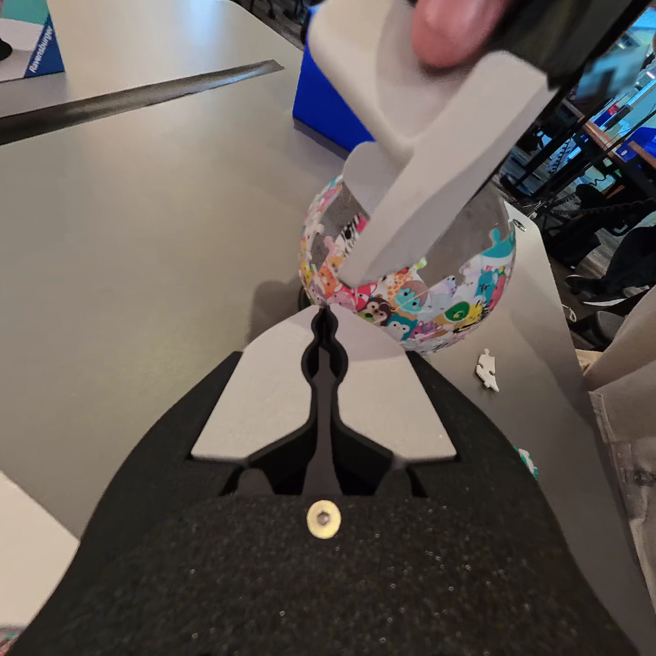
**distance camera the spot at pixel 351,331
Answer in cm. A rough figure will do.**
Approximately 11 cm.

**Which is the far one, the spot at pixel 167,464 or the spot at pixel 242,27?**
My answer is the spot at pixel 242,27.

**Is the spot at pixel 76,67 farther from the camera than the spot at pixel 349,63, or is it the other way around?**
That's the spot at pixel 76,67.

**Would the spot at pixel 137,137 be more than 10 cm from the camera in this shot?**
yes

